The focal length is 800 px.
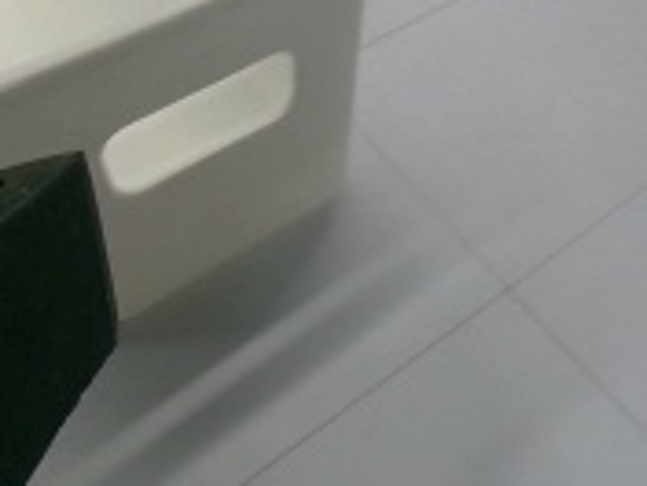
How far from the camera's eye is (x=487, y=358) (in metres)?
0.201

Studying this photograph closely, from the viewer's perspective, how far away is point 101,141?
0.484ft

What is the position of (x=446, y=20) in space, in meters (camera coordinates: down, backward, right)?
(-0.074, -0.262, 0.041)

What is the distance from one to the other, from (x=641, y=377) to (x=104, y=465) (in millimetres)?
132

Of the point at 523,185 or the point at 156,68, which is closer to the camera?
the point at 156,68

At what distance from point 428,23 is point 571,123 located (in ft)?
0.194

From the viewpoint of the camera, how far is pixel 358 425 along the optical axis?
0.634ft

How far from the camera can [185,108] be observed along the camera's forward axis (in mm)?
240

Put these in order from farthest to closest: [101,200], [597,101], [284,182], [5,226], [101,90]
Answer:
1. [597,101]
2. [284,182]
3. [101,200]
4. [101,90]
5. [5,226]

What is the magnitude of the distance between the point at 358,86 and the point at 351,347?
87mm

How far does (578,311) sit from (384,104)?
8.7 centimetres

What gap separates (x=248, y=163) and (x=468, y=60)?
10.3 centimetres

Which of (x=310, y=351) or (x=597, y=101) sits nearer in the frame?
(x=310, y=351)

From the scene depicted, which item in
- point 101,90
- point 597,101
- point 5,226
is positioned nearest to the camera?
point 5,226

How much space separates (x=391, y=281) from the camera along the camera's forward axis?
0.700 ft

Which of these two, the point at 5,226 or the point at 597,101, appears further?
the point at 597,101

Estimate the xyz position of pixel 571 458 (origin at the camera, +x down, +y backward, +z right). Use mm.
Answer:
(52, -186, 60)

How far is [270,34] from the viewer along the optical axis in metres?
0.151

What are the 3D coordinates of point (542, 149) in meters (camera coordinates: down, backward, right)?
(-0.028, -0.234, 0.066)

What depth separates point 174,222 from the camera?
183mm

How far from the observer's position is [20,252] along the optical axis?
78 mm

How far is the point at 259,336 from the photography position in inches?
8.13

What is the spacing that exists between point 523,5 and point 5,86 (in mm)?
189
